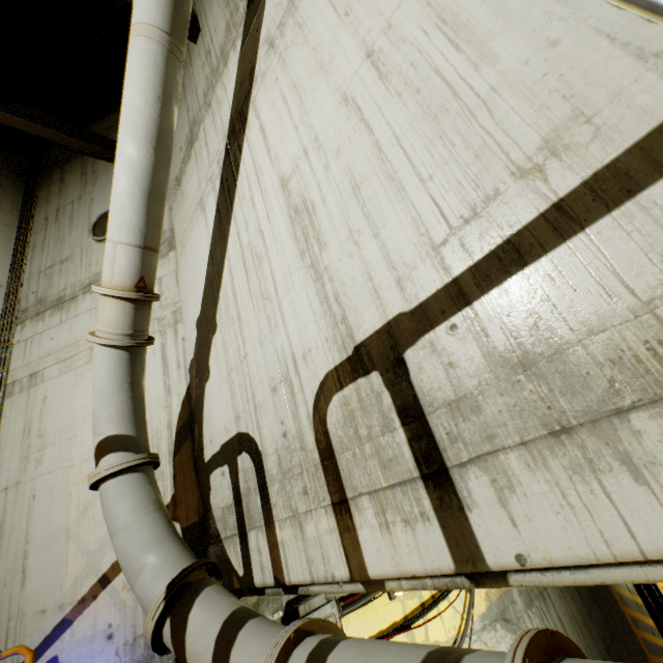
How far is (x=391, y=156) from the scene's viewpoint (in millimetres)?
2242

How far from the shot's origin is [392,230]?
2.18 metres

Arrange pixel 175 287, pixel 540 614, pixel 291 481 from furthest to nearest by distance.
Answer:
pixel 540 614, pixel 175 287, pixel 291 481

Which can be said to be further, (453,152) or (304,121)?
(304,121)

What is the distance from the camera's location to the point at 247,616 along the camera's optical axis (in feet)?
7.91

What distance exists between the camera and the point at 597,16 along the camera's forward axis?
1.41 meters

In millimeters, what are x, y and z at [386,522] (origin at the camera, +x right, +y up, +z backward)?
(337, -1161, -2014)

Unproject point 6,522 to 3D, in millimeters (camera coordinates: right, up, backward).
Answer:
(-4810, -2831, -4910)

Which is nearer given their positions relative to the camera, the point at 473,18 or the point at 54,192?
the point at 473,18

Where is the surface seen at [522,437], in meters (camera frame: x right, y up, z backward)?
(0.86, -0.48, -1.49)

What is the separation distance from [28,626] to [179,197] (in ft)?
21.8

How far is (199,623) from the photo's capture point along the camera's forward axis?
2.45 metres

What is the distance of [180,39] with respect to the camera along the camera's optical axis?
3395 mm

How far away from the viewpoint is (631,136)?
50.9 inches

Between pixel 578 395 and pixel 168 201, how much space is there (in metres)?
7.38

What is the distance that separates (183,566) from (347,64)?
4.42 meters

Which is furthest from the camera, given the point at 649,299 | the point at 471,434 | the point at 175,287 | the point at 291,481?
the point at 175,287

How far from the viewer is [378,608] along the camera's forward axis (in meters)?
4.67

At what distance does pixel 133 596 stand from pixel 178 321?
3635 mm

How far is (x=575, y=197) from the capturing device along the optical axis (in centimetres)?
142

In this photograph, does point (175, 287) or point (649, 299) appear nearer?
point (649, 299)

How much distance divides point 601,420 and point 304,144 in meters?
3.04

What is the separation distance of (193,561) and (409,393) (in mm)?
2568
